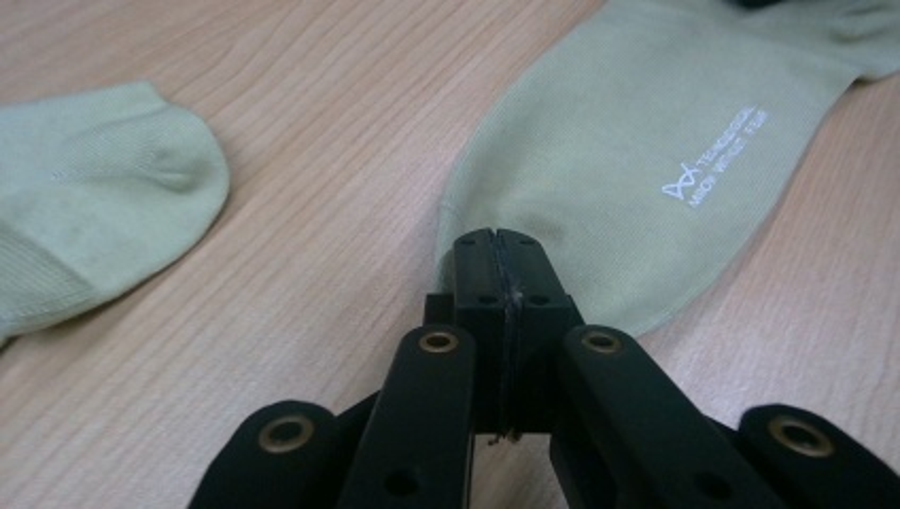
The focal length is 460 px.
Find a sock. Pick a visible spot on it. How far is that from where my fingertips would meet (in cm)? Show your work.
Where the fingertips would meet: pixel (489, 285), depth ≈ 11.4 cm
Sock: pixel (633, 153), depth ≈ 11.8 cm
Forward = object depth - fingertip depth = 11.8 - 11.4 = 0.4 cm
Right of the fingertips ≈ 3.7 cm
Down from the fingertips ≈ -3.3 cm
Distance = sqrt(forward^2 + right^2 + down^2) = sqrt(0.4^2 + 3.7^2 + (-3.3)^2) = 5.0 cm
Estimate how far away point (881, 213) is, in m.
0.121
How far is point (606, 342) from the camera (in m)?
0.072
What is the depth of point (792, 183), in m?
0.127
